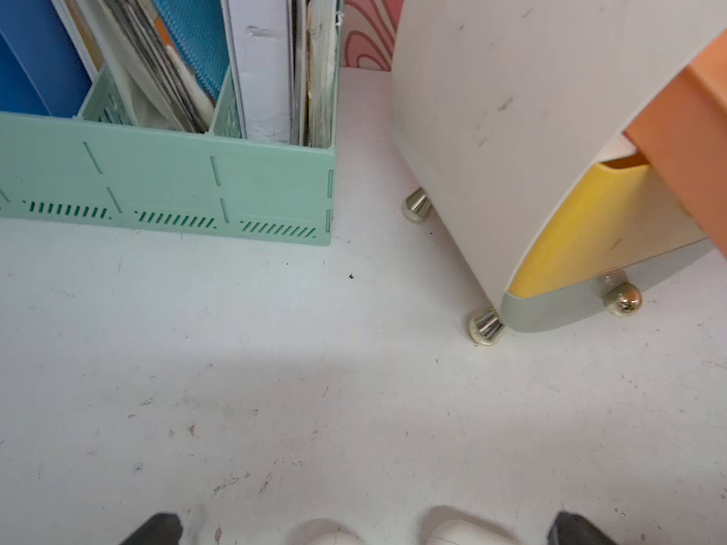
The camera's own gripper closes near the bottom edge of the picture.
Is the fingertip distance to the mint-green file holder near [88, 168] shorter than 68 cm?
Yes.
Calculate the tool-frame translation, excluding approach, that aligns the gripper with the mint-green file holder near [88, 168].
Left by 18.8 cm, up by 5.1 cm.
